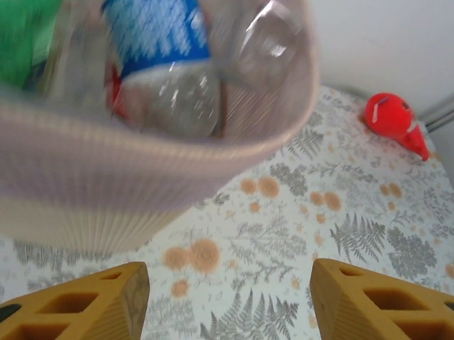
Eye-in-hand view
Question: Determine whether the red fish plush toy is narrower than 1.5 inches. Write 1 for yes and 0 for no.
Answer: 0

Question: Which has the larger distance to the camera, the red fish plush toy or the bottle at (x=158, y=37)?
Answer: the red fish plush toy

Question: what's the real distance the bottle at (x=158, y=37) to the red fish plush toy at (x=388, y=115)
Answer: 25.9 inches

